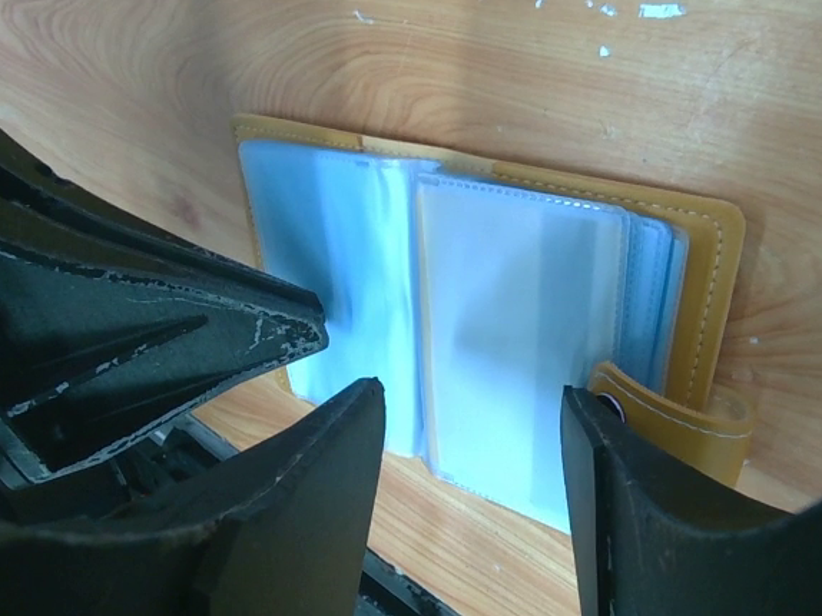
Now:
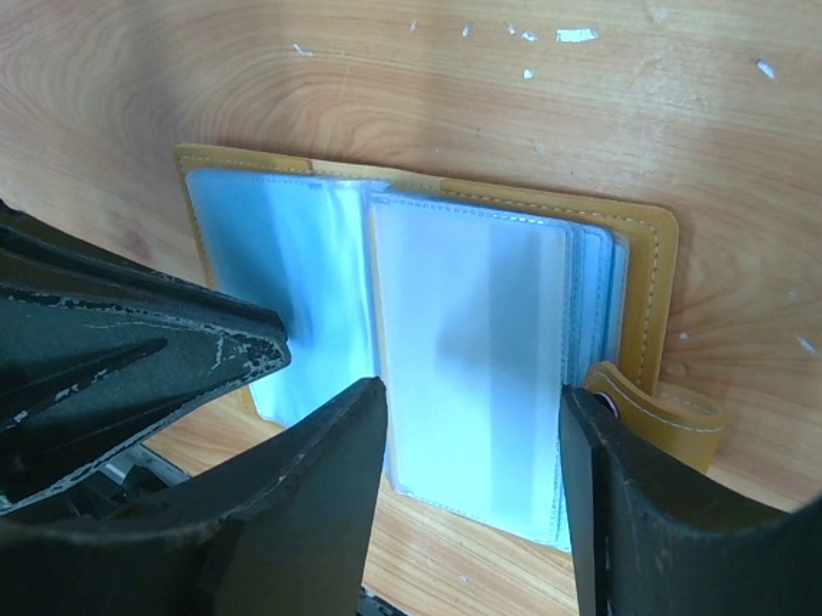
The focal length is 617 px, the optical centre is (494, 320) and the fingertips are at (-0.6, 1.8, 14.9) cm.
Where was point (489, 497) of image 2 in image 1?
[527, 488]
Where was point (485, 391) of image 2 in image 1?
[527, 383]
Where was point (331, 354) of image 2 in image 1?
[370, 338]
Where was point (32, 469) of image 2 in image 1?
[71, 439]
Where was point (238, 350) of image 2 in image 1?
[276, 331]
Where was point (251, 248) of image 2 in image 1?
[297, 224]
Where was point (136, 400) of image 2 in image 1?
[174, 376]
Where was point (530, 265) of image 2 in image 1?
[582, 257]
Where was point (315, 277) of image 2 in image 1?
[359, 258]
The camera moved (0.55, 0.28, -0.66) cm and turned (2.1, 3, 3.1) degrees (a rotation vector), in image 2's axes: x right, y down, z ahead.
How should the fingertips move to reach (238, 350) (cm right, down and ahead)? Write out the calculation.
Match in image 1: (276, 331)
Lens distortion: too large to triangulate
Depth ≈ 17.9 cm
Right of the camera = (x - centre x) · depth / focal length = (238 - 494) · 17.9 / 617 = -7.4 cm
Down from the camera = (y - centre y) · depth / focal length = (350 - 320) · 17.9 / 617 = 0.9 cm
Offset = (right, down, depth) - fingertips = (-7.4, 0.9, 17.9) - (-0.6, 1.8, 14.9) = (-6.8, -0.9, 3.0) cm
If I closed now, would that point be between the fingertips? no
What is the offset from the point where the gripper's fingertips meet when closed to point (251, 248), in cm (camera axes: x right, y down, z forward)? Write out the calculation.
Match in image 1: (297, 224)
Lens distortion: small
With the camera's turn undone = (297, 224) rotated by (-2.1, -3, -3.1) degrees = (257, 257)
Parallax in y = 257 - 248 = 9 px, too small to triangulate
Depth ≈ 18.7 cm
Right of the camera = (x - centre x) · depth / focal length = (251 - 494) · 18.7 / 617 = -7.4 cm
Down from the camera = (y - centre y) · depth / focal length = (248 - 320) · 18.7 / 617 = -2.2 cm
Offset = (right, down, depth) - fingertips = (-7.4, -2.2, 18.7) - (-0.6, 1.8, 14.9) = (-6.8, -4.0, 3.8) cm
If I closed now, would that point be between the fingertips? no
